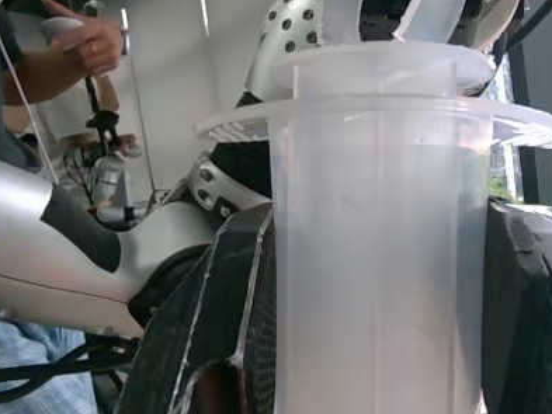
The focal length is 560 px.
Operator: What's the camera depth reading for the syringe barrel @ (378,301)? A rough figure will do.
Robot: 0.08 m
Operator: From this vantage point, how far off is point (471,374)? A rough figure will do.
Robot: 0.09 m
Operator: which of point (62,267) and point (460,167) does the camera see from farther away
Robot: point (62,267)
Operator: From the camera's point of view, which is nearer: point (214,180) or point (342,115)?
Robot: point (342,115)
